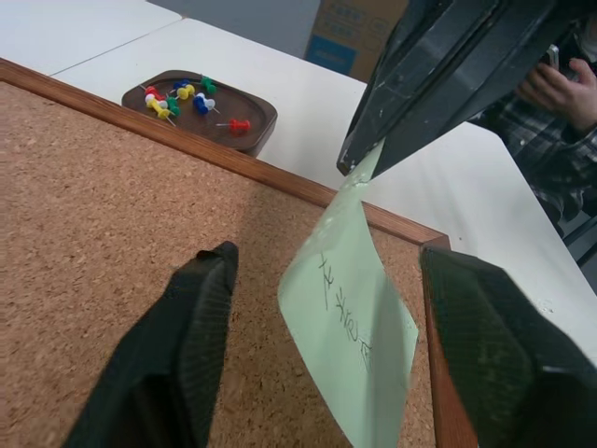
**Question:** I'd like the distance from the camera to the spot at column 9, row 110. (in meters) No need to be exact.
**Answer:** Estimated at 0.18 meters.

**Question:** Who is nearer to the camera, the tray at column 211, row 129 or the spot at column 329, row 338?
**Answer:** I'd say the spot at column 329, row 338.

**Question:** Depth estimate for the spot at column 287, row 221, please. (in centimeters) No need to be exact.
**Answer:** 18 centimeters.

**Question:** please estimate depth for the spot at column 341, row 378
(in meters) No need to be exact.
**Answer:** The camera is 0.08 meters from the spot at column 341, row 378.

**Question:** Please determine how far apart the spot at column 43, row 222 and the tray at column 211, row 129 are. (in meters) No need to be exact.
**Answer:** Roughly 0.12 meters in a straight line.

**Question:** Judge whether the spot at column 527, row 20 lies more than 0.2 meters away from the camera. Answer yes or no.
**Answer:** no

